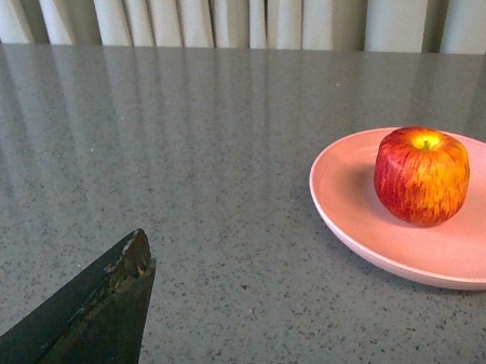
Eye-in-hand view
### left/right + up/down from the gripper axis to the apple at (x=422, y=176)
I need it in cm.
Shift 8.6cm right and 9.8cm down.

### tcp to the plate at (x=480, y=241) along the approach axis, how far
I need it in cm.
That'd be 16.3cm.

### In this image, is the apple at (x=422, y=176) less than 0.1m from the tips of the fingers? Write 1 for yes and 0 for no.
0

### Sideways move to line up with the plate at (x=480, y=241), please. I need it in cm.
Something like 13.6cm right.

